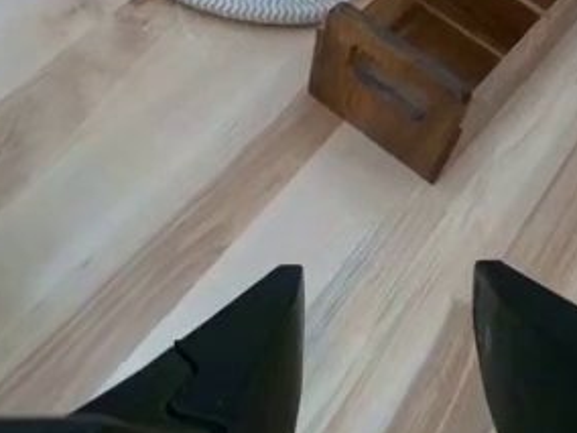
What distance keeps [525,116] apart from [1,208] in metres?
0.252

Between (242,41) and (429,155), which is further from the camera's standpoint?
(242,41)

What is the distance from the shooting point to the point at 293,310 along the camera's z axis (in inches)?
3.56

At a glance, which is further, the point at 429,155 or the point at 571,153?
the point at 571,153

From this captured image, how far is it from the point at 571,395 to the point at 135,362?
0.221m

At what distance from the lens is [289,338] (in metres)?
0.088

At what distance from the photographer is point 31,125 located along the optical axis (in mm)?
311

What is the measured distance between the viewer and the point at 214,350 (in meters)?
0.076

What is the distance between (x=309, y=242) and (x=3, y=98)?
6.30 inches

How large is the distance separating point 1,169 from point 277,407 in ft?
0.837

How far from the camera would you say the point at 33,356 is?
0.877 feet

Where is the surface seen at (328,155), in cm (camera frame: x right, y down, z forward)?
(1.9, -2.9, 31.2)

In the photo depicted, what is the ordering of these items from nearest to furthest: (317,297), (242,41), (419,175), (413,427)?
(413,427), (317,297), (419,175), (242,41)

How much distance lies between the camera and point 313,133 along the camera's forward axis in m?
0.317

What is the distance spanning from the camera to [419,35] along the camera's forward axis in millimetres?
334

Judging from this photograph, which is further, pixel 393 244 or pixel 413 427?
pixel 393 244

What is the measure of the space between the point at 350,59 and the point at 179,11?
4.27 inches

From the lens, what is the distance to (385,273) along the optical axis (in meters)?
0.289

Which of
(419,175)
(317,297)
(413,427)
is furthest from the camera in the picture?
(419,175)

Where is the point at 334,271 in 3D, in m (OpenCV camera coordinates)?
(0.020, 0.024, 0.288)

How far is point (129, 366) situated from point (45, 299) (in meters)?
0.045

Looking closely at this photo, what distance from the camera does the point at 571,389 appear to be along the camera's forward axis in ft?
0.231

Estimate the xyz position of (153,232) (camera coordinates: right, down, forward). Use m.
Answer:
(-0.058, 0.007, 0.292)
